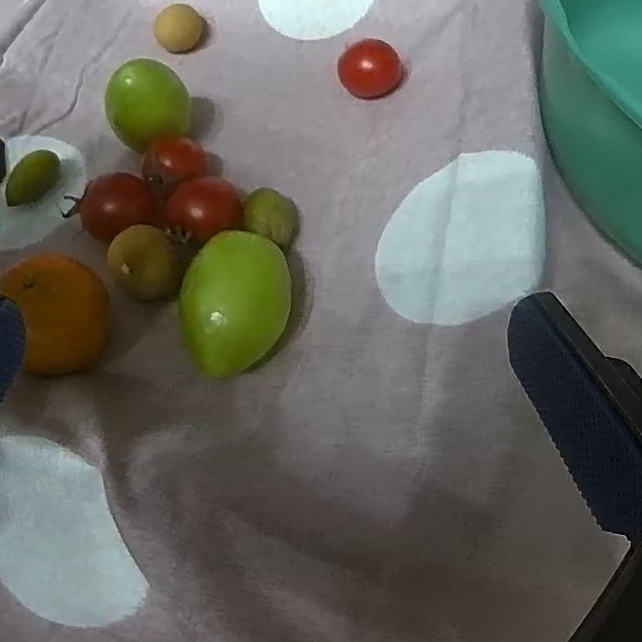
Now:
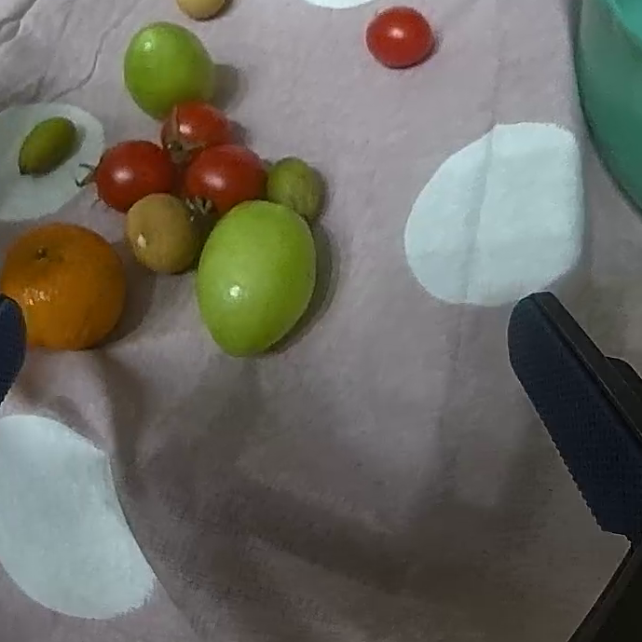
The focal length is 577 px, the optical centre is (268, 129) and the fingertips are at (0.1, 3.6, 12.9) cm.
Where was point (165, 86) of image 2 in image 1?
[145, 120]
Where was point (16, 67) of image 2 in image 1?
[0, 101]
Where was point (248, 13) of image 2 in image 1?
[223, 46]
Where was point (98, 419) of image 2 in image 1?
[89, 437]
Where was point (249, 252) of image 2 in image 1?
[228, 278]
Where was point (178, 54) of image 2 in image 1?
[156, 89]
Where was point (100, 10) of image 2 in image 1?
[80, 44]
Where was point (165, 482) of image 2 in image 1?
[154, 494]
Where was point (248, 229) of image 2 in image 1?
[227, 256]
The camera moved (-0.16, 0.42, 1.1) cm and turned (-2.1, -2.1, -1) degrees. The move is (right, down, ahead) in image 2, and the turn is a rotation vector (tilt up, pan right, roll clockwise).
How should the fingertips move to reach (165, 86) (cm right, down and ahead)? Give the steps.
Same point in image 1: (145, 120)
Lens distortion: too large to triangulate
Estimated depth ≈ 22.9 cm
Right of the camera = (x - centre x) · depth / focal length = (165 - 268) · 22.9 / 577 = -4.1 cm
Down from the camera = (y - centre y) · depth / focal length = (86 - 129) · 22.9 / 577 = -1.7 cm
Offset = (right, down, depth) - fingertips = (-4.1, -1.7, 22.9) - (0.1, 3.6, 12.9) = (-4.2, -5.3, 10.0) cm
Is that point where the fingertips would close? no
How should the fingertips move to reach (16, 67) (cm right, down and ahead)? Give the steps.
Same point in image 1: (0, 101)
Lens distortion: too large to triangulate
Estimated depth ≈ 27.7 cm
Right of the camera ≈ -13.1 cm
Down from the camera ≈ -3.2 cm
Offset = (right, down, depth) - fingertips = (-13.1, -3.2, 27.7) - (0.1, 3.6, 12.9) = (-13.2, -6.8, 14.8) cm
Is that point where the fingertips would close? no
